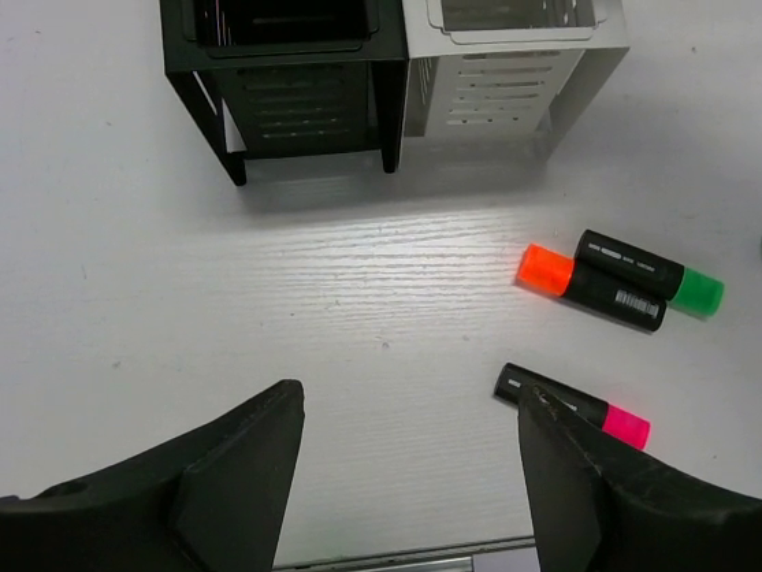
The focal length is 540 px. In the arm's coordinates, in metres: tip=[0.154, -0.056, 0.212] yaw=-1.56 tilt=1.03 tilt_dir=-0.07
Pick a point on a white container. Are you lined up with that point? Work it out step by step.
White container: at (506, 69)
Where the gripper would land, going straight down: (377, 401)
Offset right in the image ≈ 0.060 m
Offset up in the image ≈ 0.169 m
Image right, in the arm's axes = (cos(yaw), sin(yaw)) = (cos(-1.56), sin(-1.56)) = (0.011, -1.000)
Image up, in the arm's axes = (-sin(yaw), cos(yaw)) = (1.000, 0.011)
Move = offset right · image right + offset up · image up = 0.060 · (0.011, -1.000) + 0.169 · (1.000, 0.011) = (0.170, -0.058) m
Target = tip + move = (0.154, -0.056) + (0.170, -0.058) = (0.324, -0.114) m
Distance to move = √(0.170² + (-0.058)²) = 0.180 m
Lined up (within 0.02 m)? 0.180 ≥ 0.02, so no
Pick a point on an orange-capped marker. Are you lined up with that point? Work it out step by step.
Orange-capped marker: at (549, 273)
Where the gripper would land, going straight down: (377, 401)
Offset right in the image ≈ 0.112 m
Offset up in the image ≈ 0.085 m
Image right, in the arm's axes = (cos(yaw), sin(yaw)) = (cos(-1.56), sin(-1.56)) = (0.011, -1.000)
Image up, in the arm's axes = (-sin(yaw), cos(yaw)) = (1.000, 0.011)
Move = offset right · image right + offset up · image up = 0.112 · (0.011, -1.000) + 0.085 · (1.000, 0.011) = (0.086, -0.111) m
Target = tip + move = (0.154, -0.056) + (0.086, -0.111) = (0.240, -0.167) m
Distance to move = √(0.086² + (-0.111)²) = 0.140 m
Lined up (within 0.02 m)? 0.140 ≥ 0.02, so no
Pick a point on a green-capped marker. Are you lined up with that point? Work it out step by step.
Green-capped marker: at (694, 293)
Where the gripper would land, going straight down: (377, 401)
Offset right in the image ≈ 0.215 m
Offset up in the image ≈ 0.074 m
Image right, in the arm's axes = (cos(yaw), sin(yaw)) = (cos(-1.56), sin(-1.56)) = (0.011, -1.000)
Image up, in the arm's axes = (-sin(yaw), cos(yaw)) = (1.000, 0.011)
Move = offset right · image right + offset up · image up = 0.215 · (0.011, -1.000) + 0.074 · (1.000, 0.011) = (0.076, -0.214) m
Target = tip + move = (0.154, -0.056) + (0.076, -0.214) = (0.230, -0.270) m
Distance to move = √(0.076² + (-0.214)²) = 0.227 m
Lined up (within 0.02 m)? 0.227 ≥ 0.02, so no
